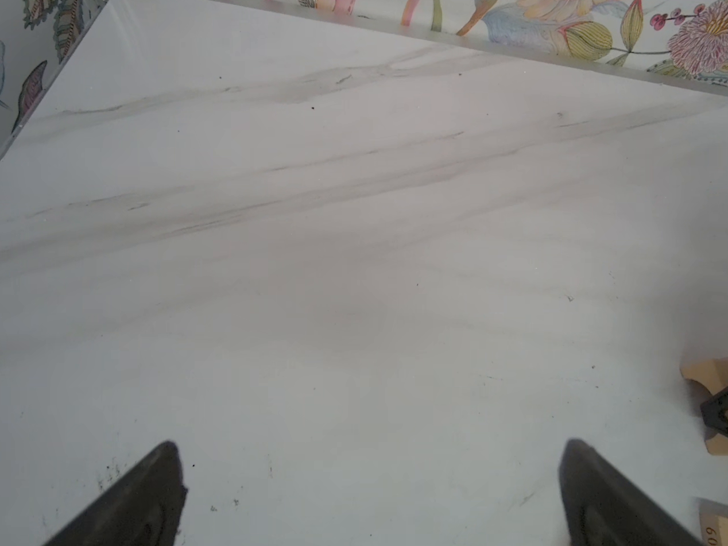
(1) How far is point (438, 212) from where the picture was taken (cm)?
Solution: 34.5 cm.
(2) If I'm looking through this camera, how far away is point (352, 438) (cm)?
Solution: 27.2 cm.
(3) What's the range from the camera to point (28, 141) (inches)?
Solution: 13.2 in.
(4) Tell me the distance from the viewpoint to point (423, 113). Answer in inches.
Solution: 15.3 in.
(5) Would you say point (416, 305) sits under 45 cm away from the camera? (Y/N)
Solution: Y.
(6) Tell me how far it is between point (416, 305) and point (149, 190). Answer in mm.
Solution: 241 mm.
